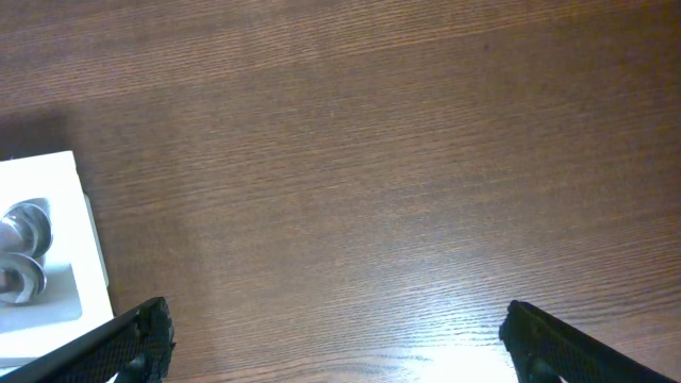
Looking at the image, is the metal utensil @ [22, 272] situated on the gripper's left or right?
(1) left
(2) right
(1) left
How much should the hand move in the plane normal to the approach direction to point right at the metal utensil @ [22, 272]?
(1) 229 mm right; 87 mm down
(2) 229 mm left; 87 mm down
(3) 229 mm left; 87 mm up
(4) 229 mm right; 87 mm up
(2) 229 mm left; 87 mm down
